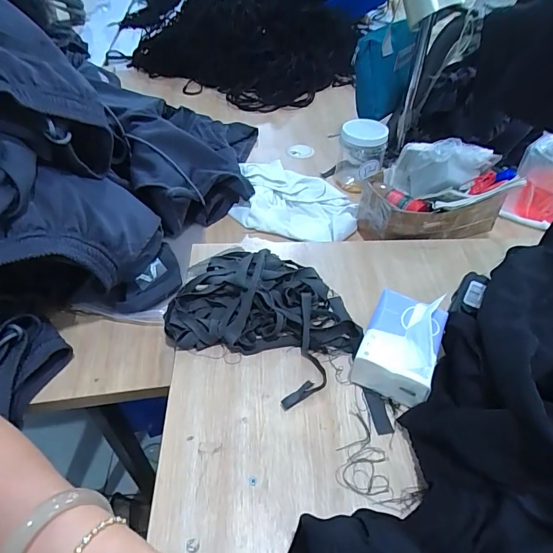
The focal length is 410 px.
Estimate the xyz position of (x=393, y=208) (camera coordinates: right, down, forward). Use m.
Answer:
(0.190, -0.110, 0.661)

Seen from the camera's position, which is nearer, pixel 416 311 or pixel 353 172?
pixel 416 311

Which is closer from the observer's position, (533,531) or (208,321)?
(533,531)

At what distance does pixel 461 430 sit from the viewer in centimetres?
41.1

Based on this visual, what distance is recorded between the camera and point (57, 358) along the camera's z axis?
21.13 inches

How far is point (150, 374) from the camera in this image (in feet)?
1.785

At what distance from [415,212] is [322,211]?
0.625 ft

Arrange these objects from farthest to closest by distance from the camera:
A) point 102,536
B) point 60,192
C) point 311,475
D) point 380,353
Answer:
point 60,192, point 380,353, point 311,475, point 102,536

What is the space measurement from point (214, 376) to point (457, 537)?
0.967 feet

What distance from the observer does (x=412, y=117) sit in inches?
36.16

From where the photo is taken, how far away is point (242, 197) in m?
0.775

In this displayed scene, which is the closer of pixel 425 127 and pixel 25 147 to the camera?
pixel 25 147

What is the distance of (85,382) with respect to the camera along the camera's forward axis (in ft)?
1.741

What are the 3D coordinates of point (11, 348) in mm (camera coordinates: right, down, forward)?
(-331, 91, 507)

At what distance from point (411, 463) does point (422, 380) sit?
3.47 inches

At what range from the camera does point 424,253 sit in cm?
65.4

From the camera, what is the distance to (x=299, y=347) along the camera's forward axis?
1.731 ft

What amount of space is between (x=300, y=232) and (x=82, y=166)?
37.0 centimetres

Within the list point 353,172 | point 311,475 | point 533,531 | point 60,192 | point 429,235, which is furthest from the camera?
point 353,172

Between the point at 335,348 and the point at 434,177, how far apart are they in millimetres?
365

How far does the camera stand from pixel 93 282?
555 millimetres

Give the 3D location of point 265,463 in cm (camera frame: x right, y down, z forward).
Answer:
(-1.1, 19.5, 42.5)

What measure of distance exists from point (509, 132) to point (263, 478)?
2.900 ft
